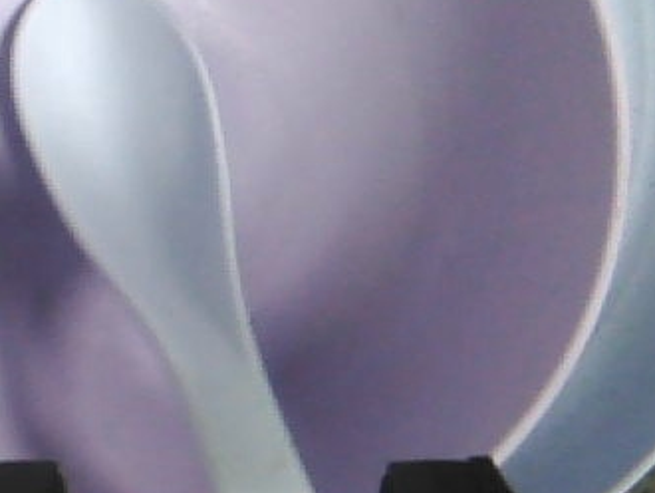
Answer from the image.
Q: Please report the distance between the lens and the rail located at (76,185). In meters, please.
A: No rail in view, so I can't say.
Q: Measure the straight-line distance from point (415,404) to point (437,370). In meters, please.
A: 0.007 metres
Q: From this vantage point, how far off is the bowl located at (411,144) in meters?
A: 0.190 metres
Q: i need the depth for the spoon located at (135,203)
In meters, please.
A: 0.188 metres
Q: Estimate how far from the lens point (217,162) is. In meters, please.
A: 0.198 metres
